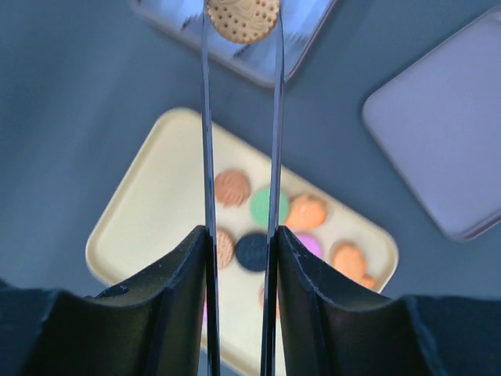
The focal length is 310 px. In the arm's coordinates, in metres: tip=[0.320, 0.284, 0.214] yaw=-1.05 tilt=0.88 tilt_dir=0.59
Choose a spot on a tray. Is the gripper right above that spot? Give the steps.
Tray: pixel (155, 207)
Spot straight below the gripper: (259, 209)
Gap right in the picture ≈ -0.121 m
Gap up in the picture ≈ 0.000 m
Picture right, in the arm's axes = (cos(yaw), sin(yaw)) = (cos(-1.05), sin(-1.05)) = (0.498, -0.867)
Picture up, in the arm's axes = (-sin(yaw), cos(yaw)) = (0.867, 0.498)
Move = gap right · picture right + gap up · picture up = -0.121 · (0.498, -0.867) + 0.000 · (0.867, 0.498) = (-0.060, 0.105) m
Goal = tip + move = (0.320, 0.284) + (-0.060, 0.105) = (0.260, 0.389) m
Distance to move = √((-0.060)² + 0.105²) = 0.121 m
Lined up (within 0.02 m)? 0.121 ≥ 0.02, so no
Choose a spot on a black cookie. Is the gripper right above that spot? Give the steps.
Black cookie: pixel (251, 248)
Spot straight below the gripper: (259, 209)
Gap right in the picture ≈ -0.008 m
Gap up in the picture ≈ -0.043 m
Picture right, in the arm's axes = (cos(yaw), sin(yaw)) = (cos(-1.05), sin(-1.05)) = (0.498, -0.867)
Picture up, in the arm's axes = (-sin(yaw), cos(yaw)) = (0.867, 0.498)
Move = gap right · picture right + gap up · picture up = -0.008 · (0.498, -0.867) + (-0.043) · (0.867, 0.498) = (-0.041, -0.014) m
Goal = tip + move = (0.320, 0.284) + (-0.041, -0.014) = (0.279, 0.270) m
Distance to move = √((-0.041)² + (-0.014)²) = 0.043 m
Lined up (within 0.02 m)? 0.043 ≥ 0.02, so no
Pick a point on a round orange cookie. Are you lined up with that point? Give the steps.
Round orange cookie: pixel (348, 260)
Spot straight below the gripper: (259, 209)
Gap right in the picture ≈ 0.095 m
Gap up in the picture ≈ -0.052 m
Picture right, in the arm's axes = (cos(yaw), sin(yaw)) = (cos(-1.05), sin(-1.05)) = (0.498, -0.867)
Picture up, in the arm's axes = (-sin(yaw), cos(yaw)) = (0.867, 0.498)
Move = gap right · picture right + gap up · picture up = 0.095 · (0.498, -0.867) + (-0.052) · (0.867, 0.498) = (0.002, -0.108) m
Goal = tip + move = (0.320, 0.284) + (0.002, -0.108) = (0.322, 0.176) m
Distance to move = √(0.002² + (-0.108)²) = 0.108 m
Lined up (within 0.02 m)? 0.108 ≥ 0.02, so no
